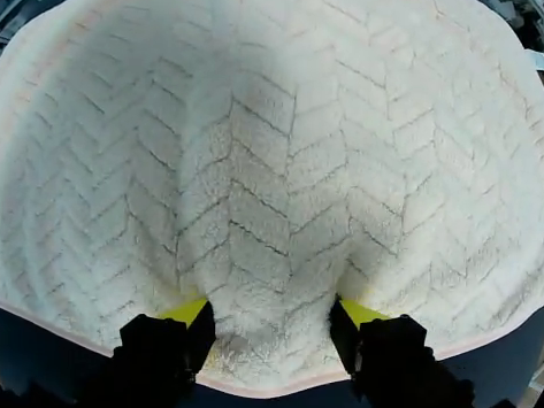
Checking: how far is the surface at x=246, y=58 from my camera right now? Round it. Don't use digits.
twelve centimetres
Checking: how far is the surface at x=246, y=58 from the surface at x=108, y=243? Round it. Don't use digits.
twelve centimetres
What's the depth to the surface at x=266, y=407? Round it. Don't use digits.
ten centimetres
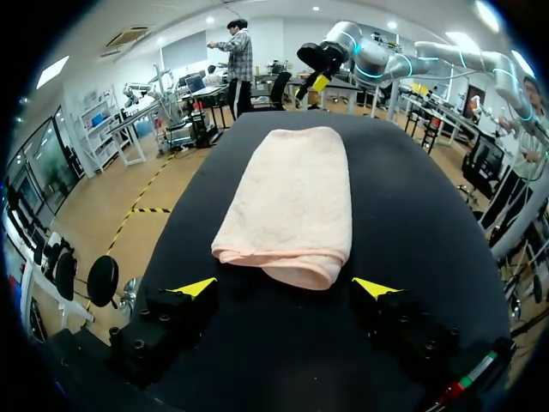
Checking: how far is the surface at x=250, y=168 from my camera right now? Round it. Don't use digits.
thirty-two centimetres
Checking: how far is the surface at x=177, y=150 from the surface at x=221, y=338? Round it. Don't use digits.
two hundred fifty-two centimetres
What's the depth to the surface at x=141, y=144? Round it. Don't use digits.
two hundred forty-eight centimetres
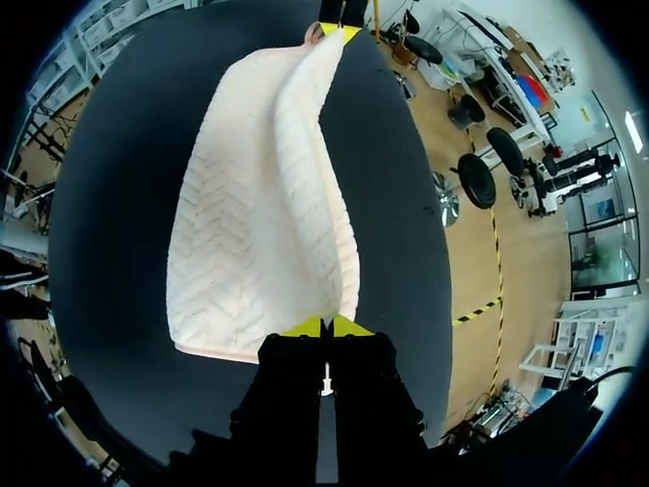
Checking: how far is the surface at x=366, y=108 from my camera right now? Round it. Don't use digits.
twenty-eight centimetres
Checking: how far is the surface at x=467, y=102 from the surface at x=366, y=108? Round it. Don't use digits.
one hundred sixty-eight centimetres
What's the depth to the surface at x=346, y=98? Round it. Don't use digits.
twenty-seven centimetres
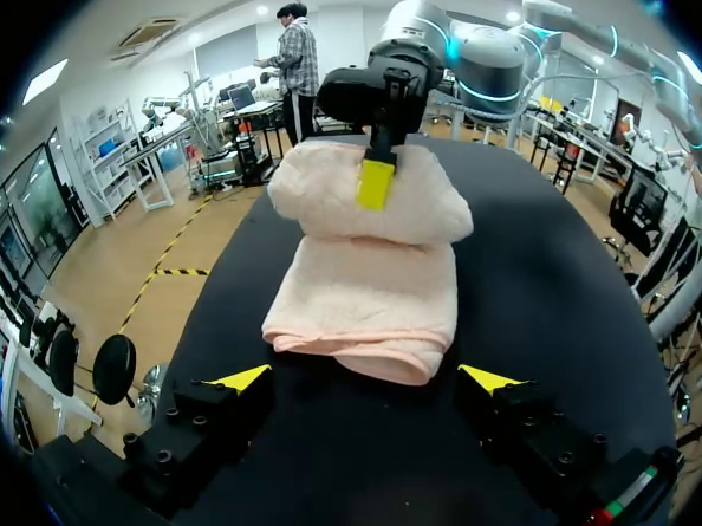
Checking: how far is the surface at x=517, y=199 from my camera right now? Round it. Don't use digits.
forty centimetres
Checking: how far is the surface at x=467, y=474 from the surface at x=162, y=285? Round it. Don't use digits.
one hundred eighty centimetres
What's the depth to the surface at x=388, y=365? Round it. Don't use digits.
eighteen centimetres
